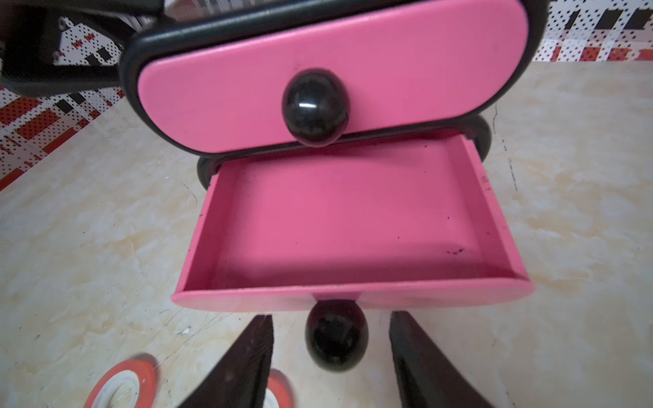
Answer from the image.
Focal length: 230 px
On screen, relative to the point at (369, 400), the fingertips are higher.
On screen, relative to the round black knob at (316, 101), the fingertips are lower.
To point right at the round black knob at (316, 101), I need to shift 6 millimeters to the left and 80 millimeters up.
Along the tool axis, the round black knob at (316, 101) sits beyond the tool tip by 40 millimeters.
